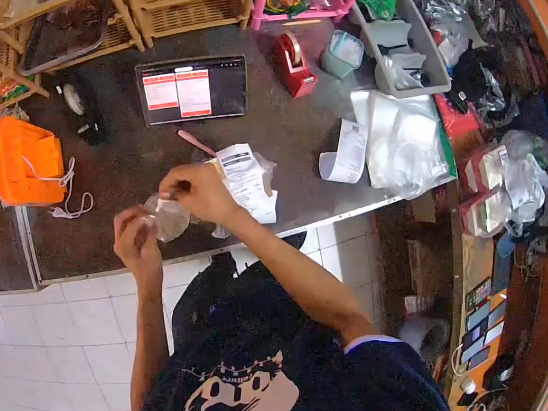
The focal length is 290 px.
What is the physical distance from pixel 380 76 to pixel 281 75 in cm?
29.6

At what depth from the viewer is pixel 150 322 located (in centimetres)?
42.3

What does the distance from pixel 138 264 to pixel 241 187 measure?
26.6 centimetres

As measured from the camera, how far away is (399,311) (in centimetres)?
157.6

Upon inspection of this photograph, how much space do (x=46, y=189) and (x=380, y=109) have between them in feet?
2.976

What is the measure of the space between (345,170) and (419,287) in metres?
1.225

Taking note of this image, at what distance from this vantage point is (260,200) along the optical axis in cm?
61.1

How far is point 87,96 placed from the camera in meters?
0.617

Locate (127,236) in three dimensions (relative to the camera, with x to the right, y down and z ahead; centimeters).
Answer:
(-22.9, 5.2, 41.9)

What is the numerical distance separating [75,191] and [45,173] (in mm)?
137

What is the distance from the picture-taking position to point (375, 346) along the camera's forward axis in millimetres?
352

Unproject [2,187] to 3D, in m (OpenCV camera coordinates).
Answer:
(-0.531, -0.026, 0.389)

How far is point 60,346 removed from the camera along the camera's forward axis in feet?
4.282

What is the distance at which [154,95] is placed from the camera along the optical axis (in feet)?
1.992

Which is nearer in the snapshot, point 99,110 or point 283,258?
point 283,258

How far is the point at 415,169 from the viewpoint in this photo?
79.2 cm

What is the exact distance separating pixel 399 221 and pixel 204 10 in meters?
1.377

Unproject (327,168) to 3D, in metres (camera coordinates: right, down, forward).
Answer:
(0.136, -0.089, 0.725)

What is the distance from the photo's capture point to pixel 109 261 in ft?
2.129
